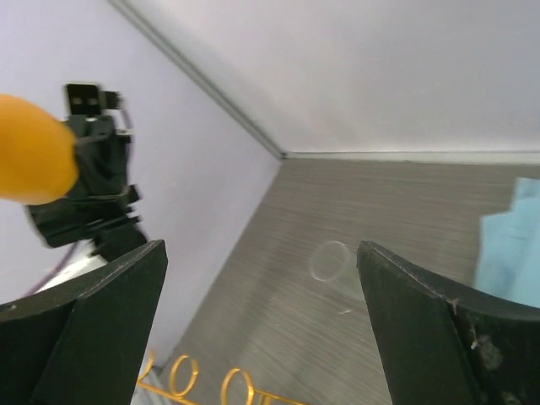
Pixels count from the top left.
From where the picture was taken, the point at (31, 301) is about 7.9 cm away.
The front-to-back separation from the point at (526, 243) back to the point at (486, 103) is 8.4 cm.
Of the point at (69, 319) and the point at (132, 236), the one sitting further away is the point at (132, 236).
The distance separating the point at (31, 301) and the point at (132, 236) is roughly 40.7 cm.
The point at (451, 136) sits 60.3 cm from the camera.
